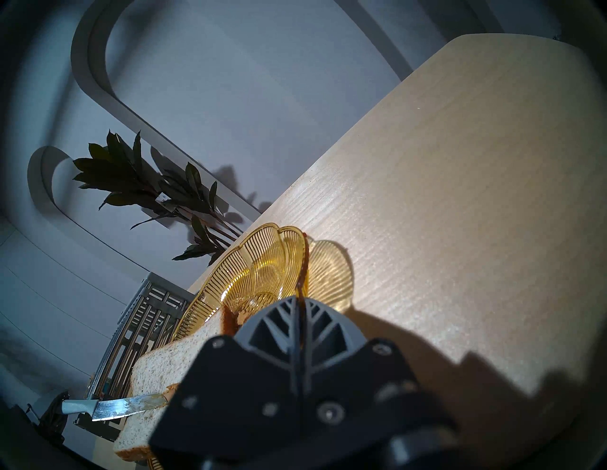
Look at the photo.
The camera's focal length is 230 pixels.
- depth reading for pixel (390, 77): 1167 millimeters
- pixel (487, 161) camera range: 115 millimeters
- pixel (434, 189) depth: 136 millimeters
